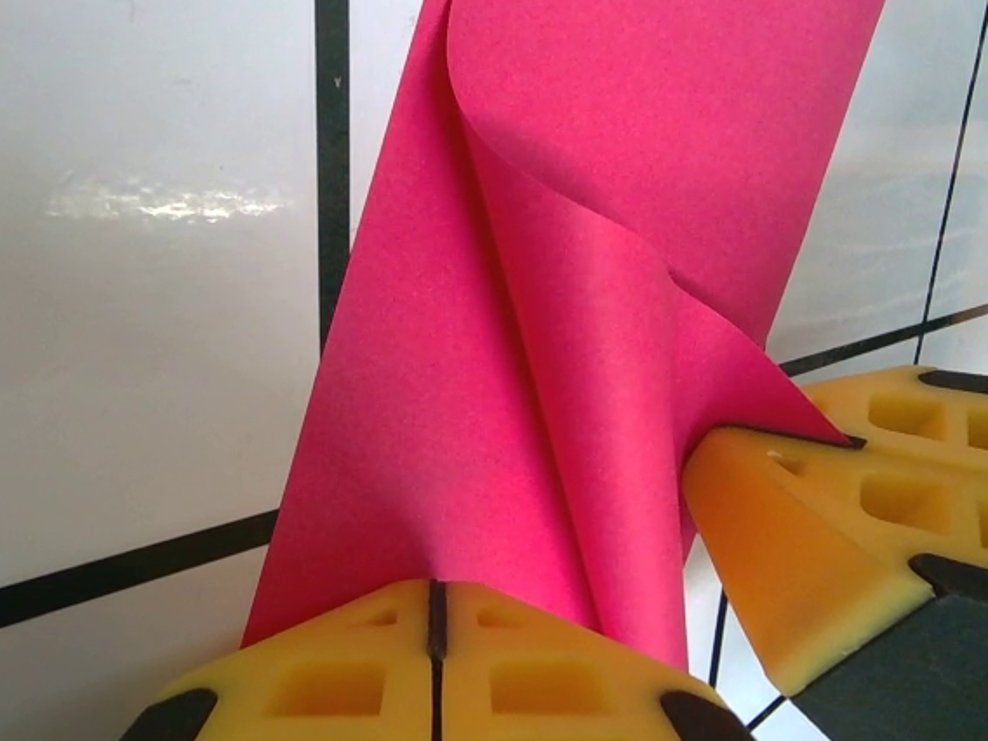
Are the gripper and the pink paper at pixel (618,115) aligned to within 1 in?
no
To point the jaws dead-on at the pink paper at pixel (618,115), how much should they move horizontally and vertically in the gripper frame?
1.0 in right, then 2.4 in up
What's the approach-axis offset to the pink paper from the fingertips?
1.4 in
